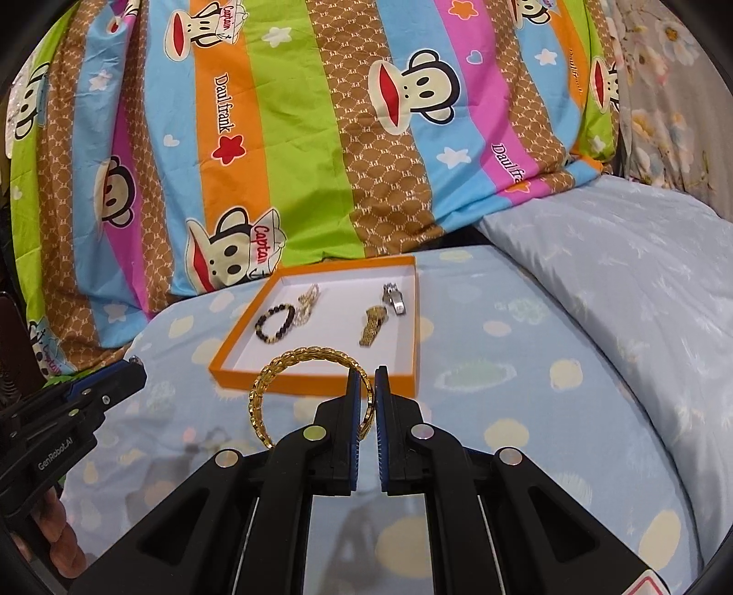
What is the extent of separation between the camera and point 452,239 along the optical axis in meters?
0.49

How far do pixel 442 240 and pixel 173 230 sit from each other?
21.18 inches

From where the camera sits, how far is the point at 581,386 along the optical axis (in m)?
0.19

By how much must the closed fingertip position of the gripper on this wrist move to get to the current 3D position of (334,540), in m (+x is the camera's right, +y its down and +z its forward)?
(-0.024, 0.120, 0.013)

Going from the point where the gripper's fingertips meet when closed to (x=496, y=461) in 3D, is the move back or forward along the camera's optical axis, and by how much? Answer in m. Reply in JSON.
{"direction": "back", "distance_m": 0.065}

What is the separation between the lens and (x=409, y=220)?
0.46 meters

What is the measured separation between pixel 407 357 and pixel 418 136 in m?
0.44

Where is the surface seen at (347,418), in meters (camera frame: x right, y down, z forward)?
(-0.007, 0.036, 0.087)

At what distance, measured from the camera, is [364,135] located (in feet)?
1.53

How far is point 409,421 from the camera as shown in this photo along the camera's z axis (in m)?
0.09

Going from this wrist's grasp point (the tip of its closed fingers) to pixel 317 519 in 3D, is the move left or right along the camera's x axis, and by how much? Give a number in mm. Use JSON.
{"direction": "left", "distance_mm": 37}

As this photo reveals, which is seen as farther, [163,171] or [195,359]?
[163,171]

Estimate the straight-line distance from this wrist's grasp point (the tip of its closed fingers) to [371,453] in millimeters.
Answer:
100

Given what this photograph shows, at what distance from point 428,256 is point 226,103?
1.691 feet

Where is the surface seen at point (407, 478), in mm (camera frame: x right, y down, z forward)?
(10, 45, 64)

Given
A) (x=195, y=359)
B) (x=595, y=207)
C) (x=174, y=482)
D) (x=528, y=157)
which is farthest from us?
(x=528, y=157)

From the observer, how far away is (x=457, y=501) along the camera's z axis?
5.1 centimetres

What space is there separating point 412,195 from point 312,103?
0.920ft

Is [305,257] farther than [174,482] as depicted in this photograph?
Yes

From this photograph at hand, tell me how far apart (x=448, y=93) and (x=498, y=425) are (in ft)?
1.93

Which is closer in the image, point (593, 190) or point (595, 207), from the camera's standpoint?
point (595, 207)

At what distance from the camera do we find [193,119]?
0.40 meters

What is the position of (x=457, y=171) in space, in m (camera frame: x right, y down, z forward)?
(0.161, -0.246, 0.452)

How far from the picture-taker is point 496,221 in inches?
16.10

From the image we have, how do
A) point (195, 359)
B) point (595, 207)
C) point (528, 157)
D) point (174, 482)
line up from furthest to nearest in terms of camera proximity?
1. point (528, 157)
2. point (595, 207)
3. point (195, 359)
4. point (174, 482)

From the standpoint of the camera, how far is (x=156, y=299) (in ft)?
1.61

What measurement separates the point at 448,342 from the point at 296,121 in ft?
1.60
